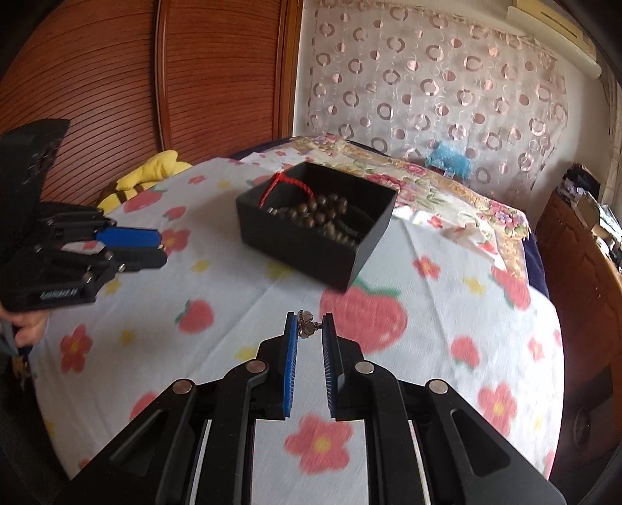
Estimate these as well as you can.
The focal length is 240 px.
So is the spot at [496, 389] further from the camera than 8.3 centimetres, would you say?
yes
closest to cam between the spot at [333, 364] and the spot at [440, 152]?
the spot at [333, 364]
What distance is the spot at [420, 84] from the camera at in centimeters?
135.0 centimetres
